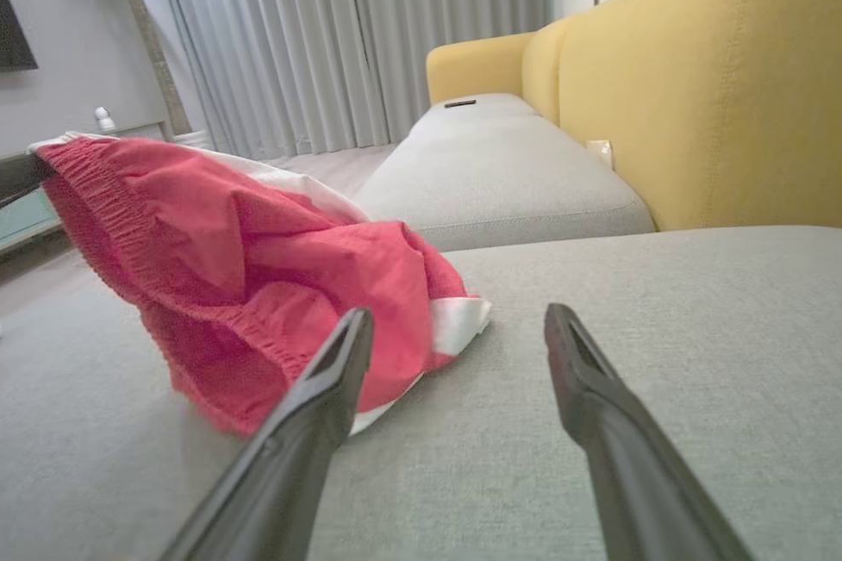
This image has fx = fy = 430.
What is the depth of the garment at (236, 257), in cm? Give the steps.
Physical size ≈ 13.0 cm
Opposite edges: (154, 341), (315, 179)
Size in the image = √((315 − 154)² + (341 − 179)²) = 228 px
Distance = focal length × physical size ÷ size in the image = 430 × 13.0 ÷ 228 = 24.5 cm
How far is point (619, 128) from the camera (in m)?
0.884
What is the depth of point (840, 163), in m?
0.538
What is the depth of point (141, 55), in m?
3.119
